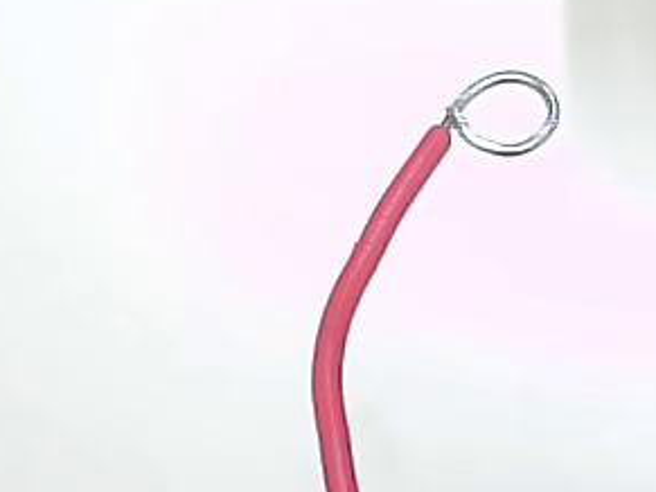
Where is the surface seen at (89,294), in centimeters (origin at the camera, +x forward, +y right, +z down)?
(30.0, -4.7, 0.9)

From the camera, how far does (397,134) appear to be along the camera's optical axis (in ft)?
1.008

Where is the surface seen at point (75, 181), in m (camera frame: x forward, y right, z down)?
(0.313, -0.052, -0.013)

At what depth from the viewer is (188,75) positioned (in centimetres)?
32.1

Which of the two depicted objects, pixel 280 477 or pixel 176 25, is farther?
pixel 176 25

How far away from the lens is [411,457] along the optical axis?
10.86 inches

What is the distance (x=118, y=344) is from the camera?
0.295 m

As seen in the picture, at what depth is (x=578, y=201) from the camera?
0.295 meters

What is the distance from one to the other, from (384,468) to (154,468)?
4.3cm

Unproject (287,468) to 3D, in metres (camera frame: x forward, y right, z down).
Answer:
(0.278, -0.008, 0.040)

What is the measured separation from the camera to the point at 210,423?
28.4cm

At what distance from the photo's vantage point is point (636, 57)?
308 mm

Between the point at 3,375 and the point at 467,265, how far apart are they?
9.3 cm

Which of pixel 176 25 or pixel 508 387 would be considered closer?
pixel 508 387

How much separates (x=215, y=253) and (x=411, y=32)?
0.062m

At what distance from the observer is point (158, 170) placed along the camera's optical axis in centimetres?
31.1

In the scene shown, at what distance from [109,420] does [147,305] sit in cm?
2.4

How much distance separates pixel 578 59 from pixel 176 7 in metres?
0.087

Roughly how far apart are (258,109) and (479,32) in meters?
0.048

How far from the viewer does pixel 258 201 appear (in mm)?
305
